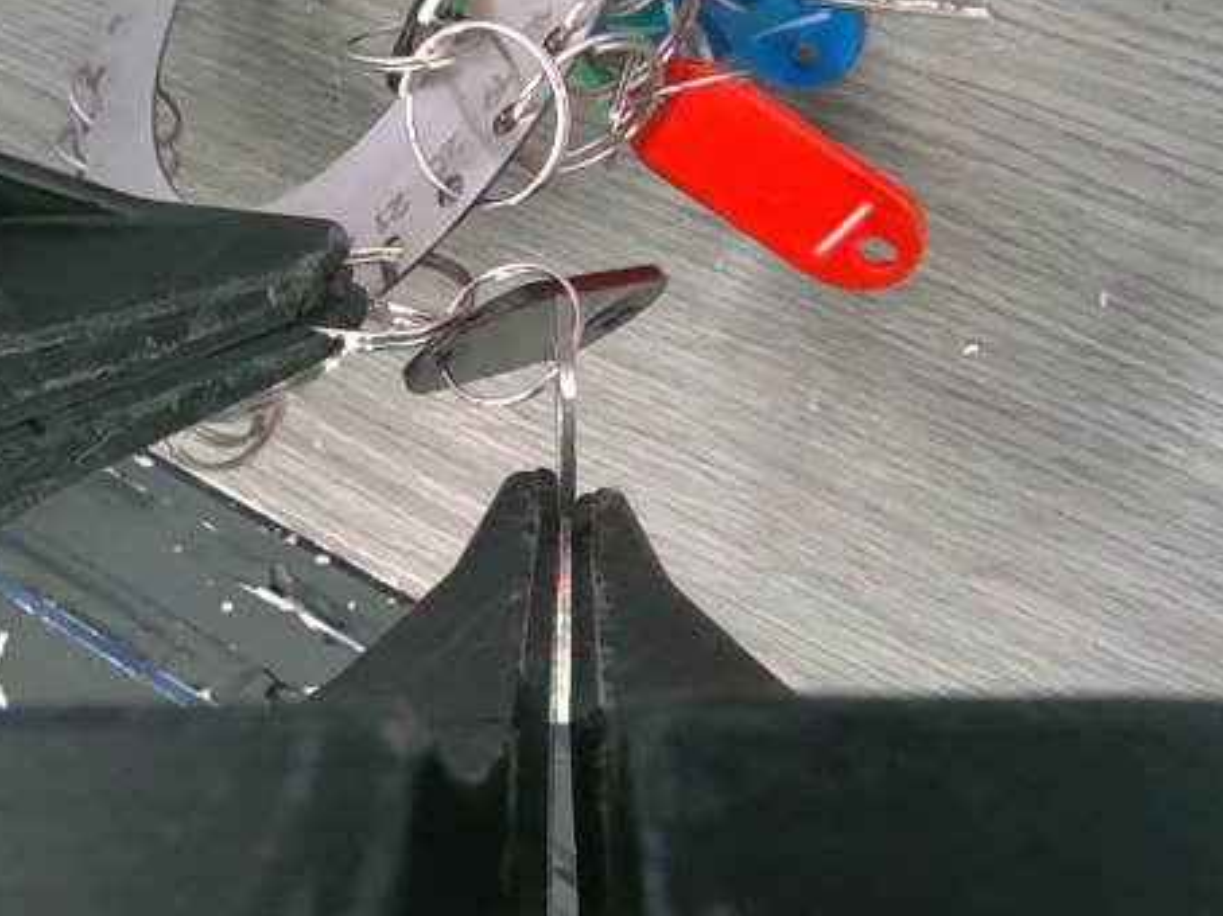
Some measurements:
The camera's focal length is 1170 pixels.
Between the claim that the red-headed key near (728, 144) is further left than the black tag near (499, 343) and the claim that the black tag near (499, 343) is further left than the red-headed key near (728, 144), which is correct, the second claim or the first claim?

the second claim

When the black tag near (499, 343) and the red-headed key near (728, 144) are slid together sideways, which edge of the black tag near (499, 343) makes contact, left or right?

right

